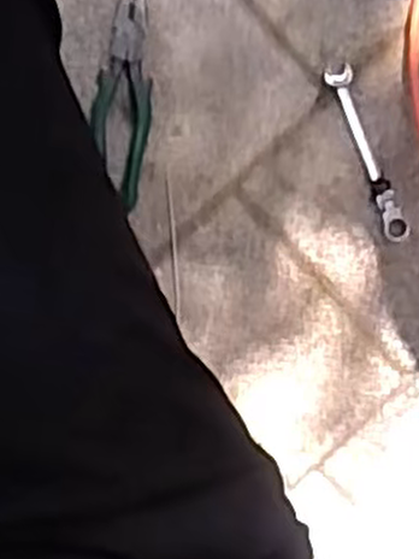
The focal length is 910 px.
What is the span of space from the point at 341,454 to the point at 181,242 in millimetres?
256

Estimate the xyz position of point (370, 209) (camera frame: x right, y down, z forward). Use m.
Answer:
(0.154, -0.068, 0.872)

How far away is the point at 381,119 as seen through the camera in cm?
87.1

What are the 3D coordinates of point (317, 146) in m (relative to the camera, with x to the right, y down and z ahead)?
(0.103, -0.127, 0.866)

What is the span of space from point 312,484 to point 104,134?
38.5 cm

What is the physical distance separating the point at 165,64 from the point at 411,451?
0.435 meters

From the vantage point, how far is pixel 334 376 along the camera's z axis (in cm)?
88.2

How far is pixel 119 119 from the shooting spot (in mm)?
838

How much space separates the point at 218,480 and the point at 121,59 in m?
0.521

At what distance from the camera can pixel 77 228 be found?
1.327 feet

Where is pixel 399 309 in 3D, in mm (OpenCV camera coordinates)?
(183, 28, 885)

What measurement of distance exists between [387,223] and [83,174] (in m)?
0.510

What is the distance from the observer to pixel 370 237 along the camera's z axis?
2.869ft

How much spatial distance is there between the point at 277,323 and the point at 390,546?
23.5 cm

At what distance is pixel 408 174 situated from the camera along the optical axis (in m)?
0.871

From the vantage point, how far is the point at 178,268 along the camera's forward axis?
855mm

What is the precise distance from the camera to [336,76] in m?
0.862

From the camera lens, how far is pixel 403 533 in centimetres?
87.4
